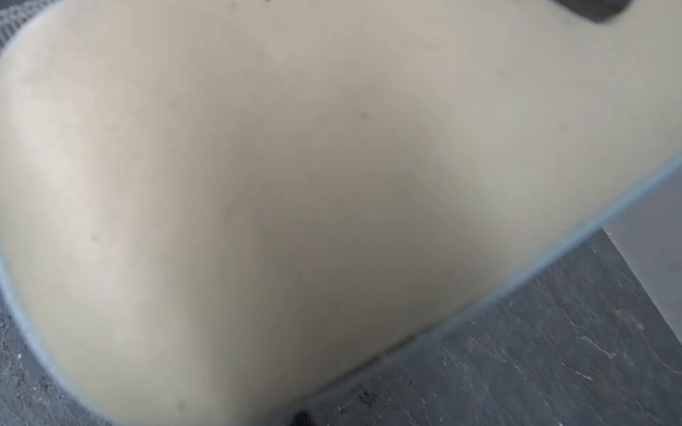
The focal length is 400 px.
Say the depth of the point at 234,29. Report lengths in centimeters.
I'd estimate 5.9 cm.
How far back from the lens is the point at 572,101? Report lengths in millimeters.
85 mm or so.
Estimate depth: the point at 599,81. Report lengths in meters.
About 0.087 m.
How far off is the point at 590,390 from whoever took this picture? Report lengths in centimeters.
42.7 cm or so.
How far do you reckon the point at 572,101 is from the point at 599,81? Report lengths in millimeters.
roughly 8 mm
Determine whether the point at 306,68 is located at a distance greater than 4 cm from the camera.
Yes
